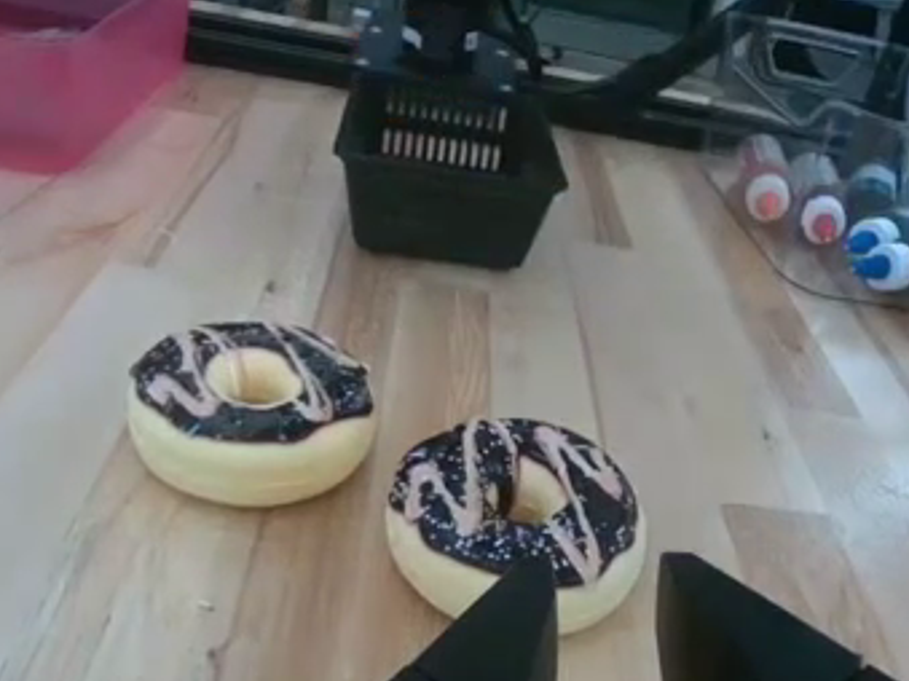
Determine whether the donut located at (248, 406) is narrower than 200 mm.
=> Yes.
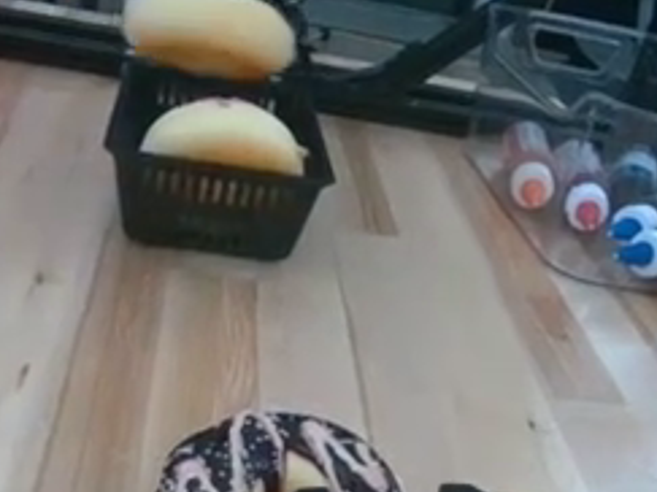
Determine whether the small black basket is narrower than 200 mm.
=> Yes.
